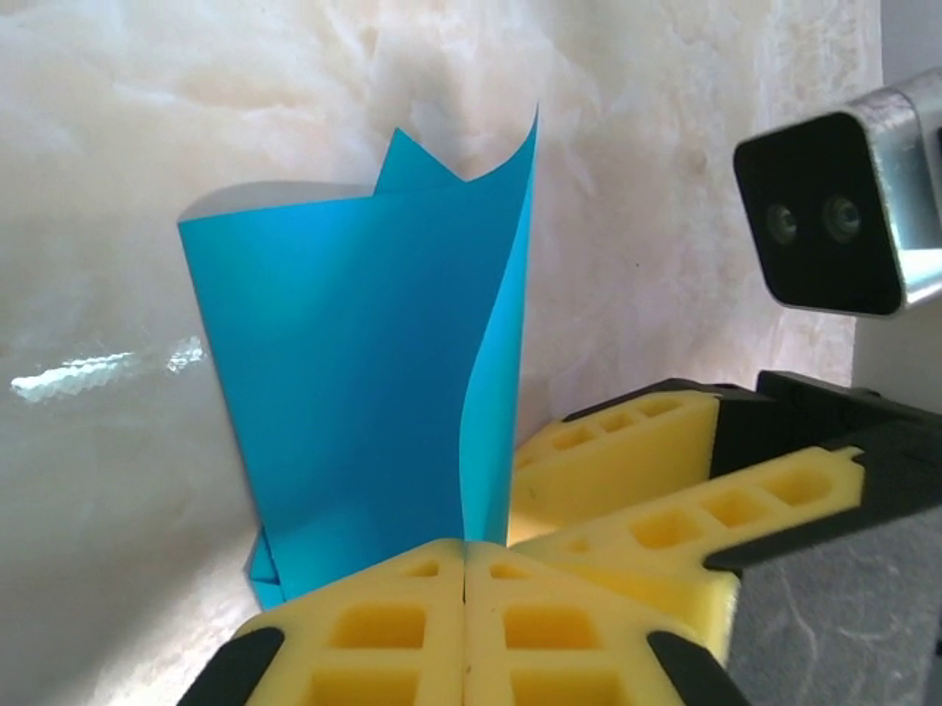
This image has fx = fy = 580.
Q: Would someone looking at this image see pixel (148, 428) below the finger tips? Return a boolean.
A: False
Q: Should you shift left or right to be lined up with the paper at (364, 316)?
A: left
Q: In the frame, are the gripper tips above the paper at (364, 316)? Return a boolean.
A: False
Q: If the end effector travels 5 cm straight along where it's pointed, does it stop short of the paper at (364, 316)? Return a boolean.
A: False
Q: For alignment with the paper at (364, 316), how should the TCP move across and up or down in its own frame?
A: 2.0 cm to the left, 2.9 cm up
